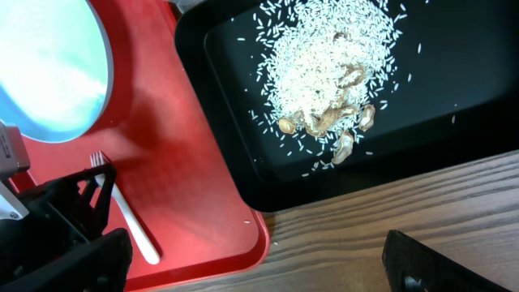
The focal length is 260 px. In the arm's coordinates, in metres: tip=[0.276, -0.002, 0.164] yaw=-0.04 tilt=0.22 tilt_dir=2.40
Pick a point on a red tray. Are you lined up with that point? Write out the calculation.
Red tray: at (150, 132)
Spot straight below the gripper: (287, 133)
Error right in the picture ~ -0.151 m
Error up in the picture ~ -0.007 m
Picture right, in the arm's axes = (cos(yaw), sin(yaw)) = (cos(-0.04), sin(-0.04)) = (0.999, -0.040)
Picture up, in the arm's axes = (-sin(yaw), cos(yaw)) = (0.040, 0.999)
Move = error right * picture right + error up * picture up = -0.151 * (0.999, -0.040) + (-0.007) * (0.040, 0.999) = (-0.151, -0.001) m
New position = tip + move = (0.276, -0.002) + (-0.151, -0.001) = (0.125, -0.003) m
Distance to move = sqrt((-0.151)**2 + (-0.001)**2) = 0.151 m
Lined up (within 0.02 m)? 0.151 >= 0.02, so no
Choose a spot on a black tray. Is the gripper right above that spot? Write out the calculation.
Black tray: at (465, 29)
Spot straight below the gripper: (287, 133)
Error right in the picture ~ 0.135 m
Error up in the picture ~ 0.091 m
Picture right, in the arm's axes = (cos(yaw), sin(yaw)) = (cos(-0.04), sin(-0.04)) = (0.999, -0.040)
Picture up, in the arm's axes = (-sin(yaw), cos(yaw)) = (0.040, 0.999)
Move = error right * picture right + error up * picture up = 0.135 * (0.999, -0.040) + 0.091 * (0.040, 0.999) = (0.139, 0.086) m
New position = tip + move = (0.276, -0.002) + (0.139, 0.086) = (0.415, 0.084) m
Distance to move = sqrt(0.139**2 + 0.086**2) = 0.163 m
Lined up (within 0.02 m)? 0.163 >= 0.02, so no
